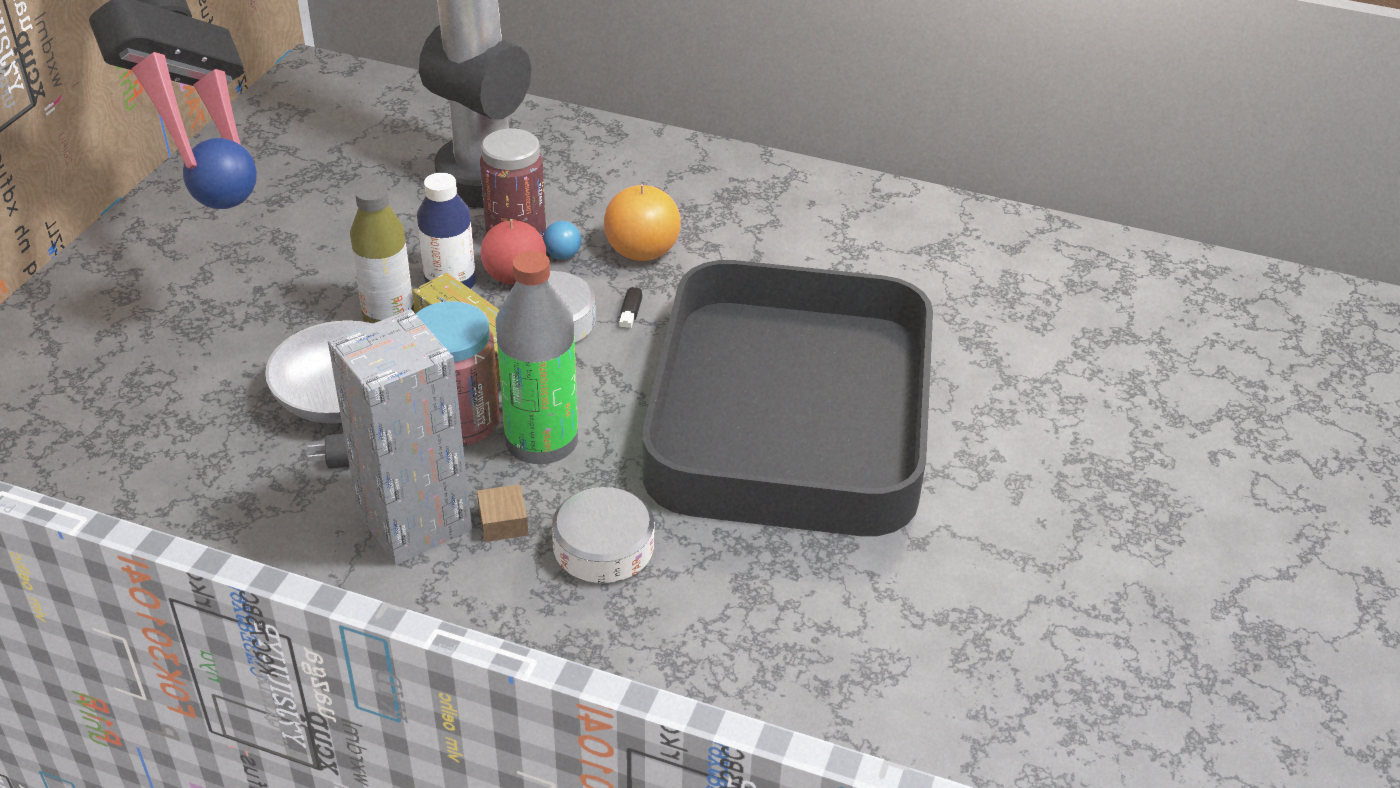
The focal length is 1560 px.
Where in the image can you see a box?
(402, 434)

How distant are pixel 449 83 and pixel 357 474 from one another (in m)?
0.496

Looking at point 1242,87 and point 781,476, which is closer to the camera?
point 781,476

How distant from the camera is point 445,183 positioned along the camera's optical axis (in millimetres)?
1508

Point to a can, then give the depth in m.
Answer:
(603, 535), 1.285 m

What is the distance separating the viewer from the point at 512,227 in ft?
5.109

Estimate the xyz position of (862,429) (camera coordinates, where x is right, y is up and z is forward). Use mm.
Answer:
(149, -33, 1435)

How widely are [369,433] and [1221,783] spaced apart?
27.41 inches

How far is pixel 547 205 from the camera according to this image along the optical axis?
1694 mm

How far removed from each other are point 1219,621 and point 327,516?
2.467 feet

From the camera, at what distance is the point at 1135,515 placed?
1365mm

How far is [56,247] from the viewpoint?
160.5 centimetres

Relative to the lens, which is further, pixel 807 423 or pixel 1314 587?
pixel 807 423

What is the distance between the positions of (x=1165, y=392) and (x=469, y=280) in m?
0.690

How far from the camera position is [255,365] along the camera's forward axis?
1.486 m

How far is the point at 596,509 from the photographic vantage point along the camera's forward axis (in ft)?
4.287

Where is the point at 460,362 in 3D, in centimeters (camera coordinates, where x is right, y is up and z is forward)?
(-20.6, 2.7, 134.4)

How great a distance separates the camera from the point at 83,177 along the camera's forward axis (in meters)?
1.618

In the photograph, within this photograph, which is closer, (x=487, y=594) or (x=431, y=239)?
(x=487, y=594)
